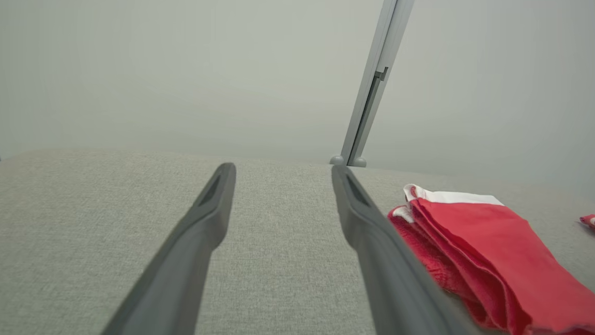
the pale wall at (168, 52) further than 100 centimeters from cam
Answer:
no
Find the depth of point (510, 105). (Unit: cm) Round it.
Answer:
72 centimeters
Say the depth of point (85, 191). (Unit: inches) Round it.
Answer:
11 inches
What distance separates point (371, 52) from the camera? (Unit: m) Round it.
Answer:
0.61 meters
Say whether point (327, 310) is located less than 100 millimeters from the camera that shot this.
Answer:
no
